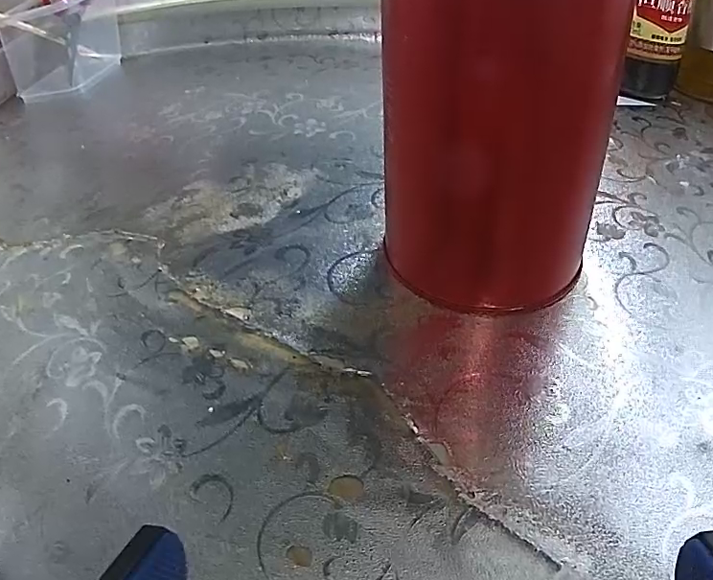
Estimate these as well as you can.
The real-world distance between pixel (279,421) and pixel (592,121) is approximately 14 centimetres.
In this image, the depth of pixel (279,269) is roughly 25 centimetres.
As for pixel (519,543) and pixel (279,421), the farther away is pixel (279,421).
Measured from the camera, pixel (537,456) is 17 centimetres away.
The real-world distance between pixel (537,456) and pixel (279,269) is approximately 13 centimetres.
